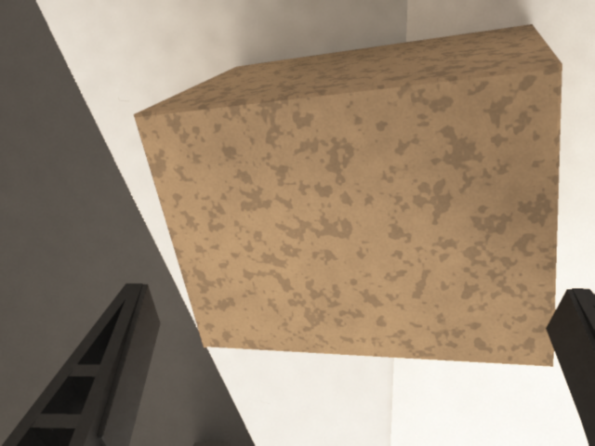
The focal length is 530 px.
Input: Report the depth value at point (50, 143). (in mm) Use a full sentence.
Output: The camera sees point (50, 143) at a depth of 1297 mm.
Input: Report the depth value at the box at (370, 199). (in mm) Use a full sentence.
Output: The camera sees the box at (370, 199) at a depth of 141 mm.
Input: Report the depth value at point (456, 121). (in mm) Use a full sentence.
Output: The camera sees point (456, 121) at a depth of 125 mm.
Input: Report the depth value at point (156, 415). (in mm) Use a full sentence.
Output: The camera sees point (156, 415) at a depth of 1647 mm.
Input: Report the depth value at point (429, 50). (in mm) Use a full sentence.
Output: The camera sees point (429, 50) at a depth of 164 mm.
